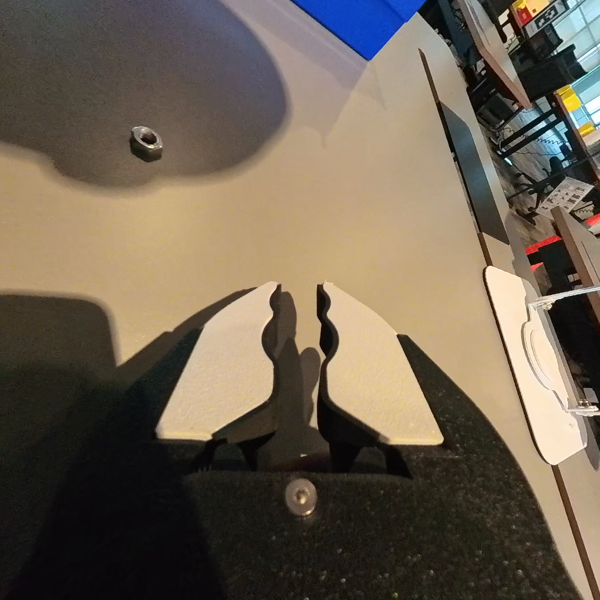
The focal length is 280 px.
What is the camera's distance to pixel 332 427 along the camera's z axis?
0.072 metres

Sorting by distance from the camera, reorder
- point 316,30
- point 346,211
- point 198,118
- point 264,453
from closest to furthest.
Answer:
point 264,453 → point 198,118 → point 346,211 → point 316,30

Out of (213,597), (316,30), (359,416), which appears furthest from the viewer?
(316,30)

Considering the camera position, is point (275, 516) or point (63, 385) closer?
point (275, 516)

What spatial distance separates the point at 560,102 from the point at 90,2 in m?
4.753

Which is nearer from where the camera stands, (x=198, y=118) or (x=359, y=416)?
(x=359, y=416)

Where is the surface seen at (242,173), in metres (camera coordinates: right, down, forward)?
(-0.037, -0.083, 0.181)

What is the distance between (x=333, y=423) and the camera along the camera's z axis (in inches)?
2.78

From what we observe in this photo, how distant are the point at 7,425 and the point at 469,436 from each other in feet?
0.453

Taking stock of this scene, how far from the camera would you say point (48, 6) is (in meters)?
0.143

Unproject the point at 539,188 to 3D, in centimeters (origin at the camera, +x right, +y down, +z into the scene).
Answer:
(317.2, -146.8, 368.9)

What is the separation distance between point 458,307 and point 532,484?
176 millimetres

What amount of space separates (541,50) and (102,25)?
5284mm

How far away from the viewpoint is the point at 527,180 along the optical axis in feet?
14.257

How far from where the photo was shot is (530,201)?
13.459 ft

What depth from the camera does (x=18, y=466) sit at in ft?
0.291

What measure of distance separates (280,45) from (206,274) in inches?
9.59

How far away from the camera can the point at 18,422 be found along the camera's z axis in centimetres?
9.2

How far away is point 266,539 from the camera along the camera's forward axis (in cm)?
4.3

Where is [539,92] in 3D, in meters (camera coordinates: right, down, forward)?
(1.985, -1.717, 2.313)

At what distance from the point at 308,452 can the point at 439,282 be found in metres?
0.217

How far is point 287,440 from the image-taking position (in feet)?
0.464
